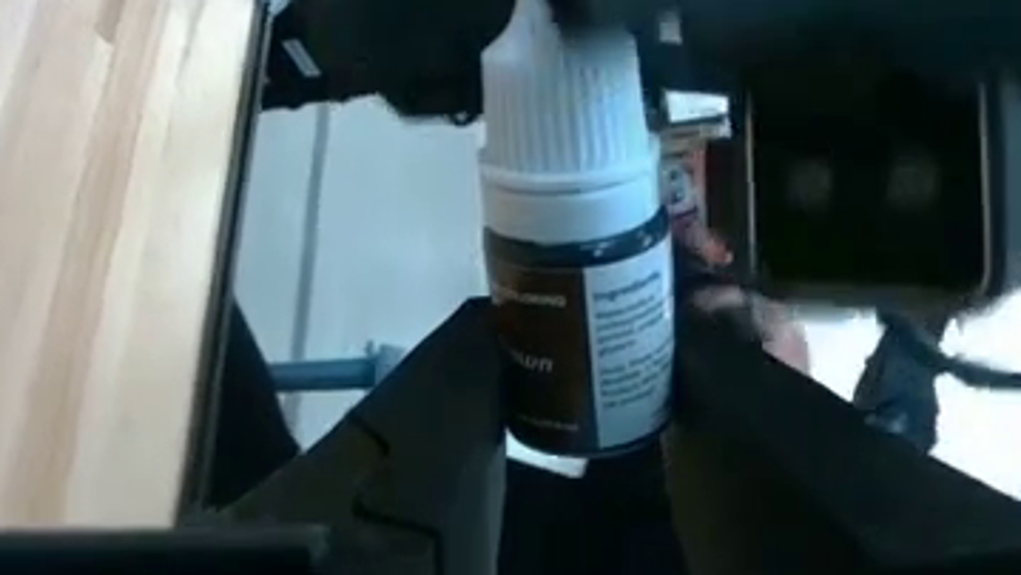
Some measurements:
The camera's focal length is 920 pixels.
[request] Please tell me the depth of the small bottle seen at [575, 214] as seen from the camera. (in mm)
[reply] 82 millimetres.
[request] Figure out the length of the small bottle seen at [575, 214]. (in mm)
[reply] 40 millimetres.
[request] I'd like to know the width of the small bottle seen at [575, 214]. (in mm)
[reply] 16 millimetres.
